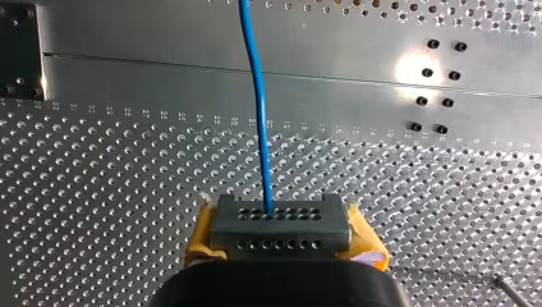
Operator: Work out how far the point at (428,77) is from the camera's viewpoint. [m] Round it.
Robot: 0.42m.
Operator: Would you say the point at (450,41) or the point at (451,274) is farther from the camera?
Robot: The point at (451,274).
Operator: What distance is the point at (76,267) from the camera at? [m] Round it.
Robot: 0.50m.
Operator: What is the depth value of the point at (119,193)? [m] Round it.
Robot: 0.47m.
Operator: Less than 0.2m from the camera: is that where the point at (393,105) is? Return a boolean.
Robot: False
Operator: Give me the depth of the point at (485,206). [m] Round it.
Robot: 0.47m.
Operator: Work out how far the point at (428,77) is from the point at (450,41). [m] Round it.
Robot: 0.04m.
